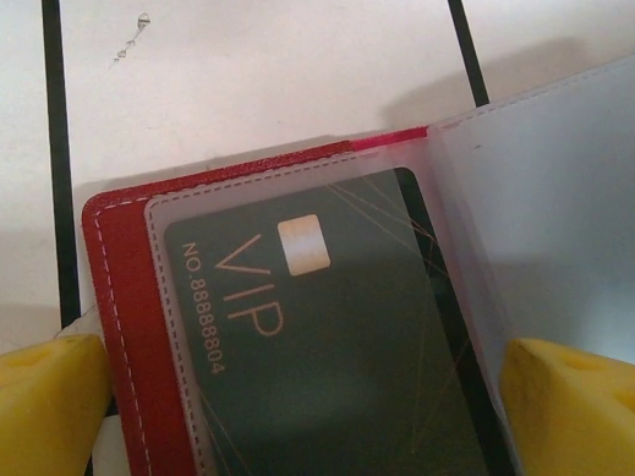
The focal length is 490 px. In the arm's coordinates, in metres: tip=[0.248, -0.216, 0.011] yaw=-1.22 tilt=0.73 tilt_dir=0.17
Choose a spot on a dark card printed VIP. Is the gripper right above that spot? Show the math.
Dark card printed VIP: pixel (323, 323)
Spot straight below the gripper: (302, 361)
Error right in the image ≈ 0.004 m
Error up in the image ≈ 0.007 m
Image right, in the arm's axes = (cos(yaw), sin(yaw)) = (cos(-1.22), sin(-1.22)) = (0.344, -0.939)
Image up, in the arm's axes = (-sin(yaw), cos(yaw)) = (0.939, 0.344)
Move = error right × image right + error up × image up = 0.004 × (0.344, -0.939) + 0.007 × (0.939, 0.344) = (0.008, -0.001) m
Goal = tip + move = (0.248, -0.216) + (0.008, -0.001) = (0.256, -0.217) m
Length of the move = √(0.008² + (-0.001)²) = 0.008 m
Lined up (within 0.02 m)? 0.008 < 0.02, so yes
